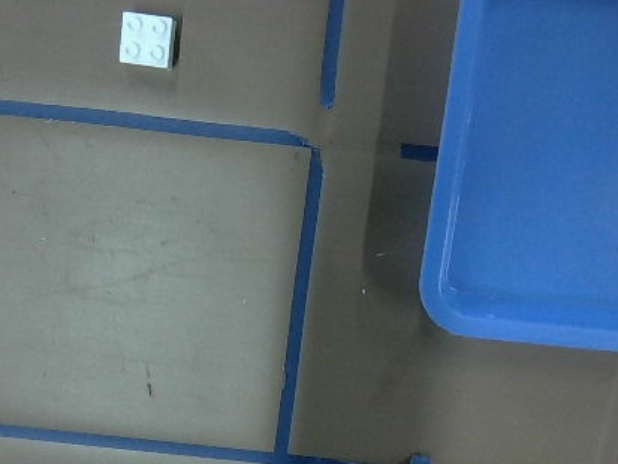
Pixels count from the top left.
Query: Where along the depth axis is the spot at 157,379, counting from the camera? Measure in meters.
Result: 0.505 m
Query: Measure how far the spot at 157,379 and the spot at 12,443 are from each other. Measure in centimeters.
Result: 12.3 cm
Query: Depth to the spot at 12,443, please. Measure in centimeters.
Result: 50.7 cm
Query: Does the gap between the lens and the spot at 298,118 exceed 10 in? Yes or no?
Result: Yes
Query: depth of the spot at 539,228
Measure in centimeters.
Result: 49.7 cm
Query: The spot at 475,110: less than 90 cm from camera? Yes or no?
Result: Yes
